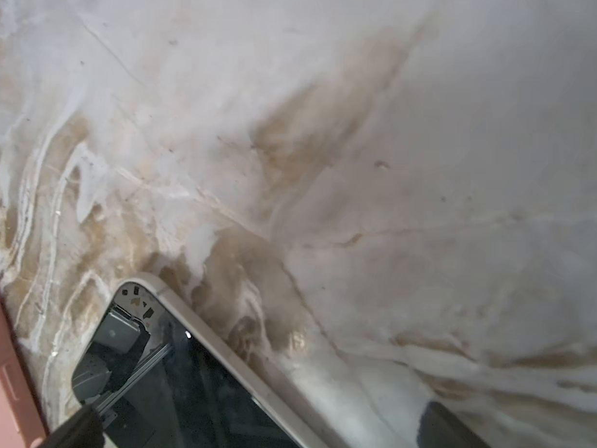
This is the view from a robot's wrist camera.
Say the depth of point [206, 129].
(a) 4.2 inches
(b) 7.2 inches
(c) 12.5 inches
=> (a) 4.2 inches
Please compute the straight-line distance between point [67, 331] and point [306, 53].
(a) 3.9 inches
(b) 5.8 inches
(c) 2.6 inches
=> (b) 5.8 inches
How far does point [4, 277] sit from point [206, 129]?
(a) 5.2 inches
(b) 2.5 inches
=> (a) 5.2 inches
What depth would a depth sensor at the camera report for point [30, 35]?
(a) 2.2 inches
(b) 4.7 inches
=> (b) 4.7 inches
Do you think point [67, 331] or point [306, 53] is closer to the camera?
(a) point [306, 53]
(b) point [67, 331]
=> (a) point [306, 53]
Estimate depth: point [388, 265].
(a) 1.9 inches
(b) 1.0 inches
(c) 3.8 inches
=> (c) 3.8 inches
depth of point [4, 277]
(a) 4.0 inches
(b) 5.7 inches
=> (b) 5.7 inches
